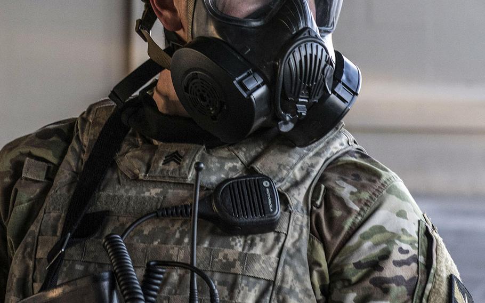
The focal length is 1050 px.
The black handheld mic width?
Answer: Maybe 0.059 m.
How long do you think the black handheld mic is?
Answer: I'd say 0.127 m.
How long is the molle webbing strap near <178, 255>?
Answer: That's around 0.248 m.
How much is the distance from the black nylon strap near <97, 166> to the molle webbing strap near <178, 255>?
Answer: Approximately 0.157 m.
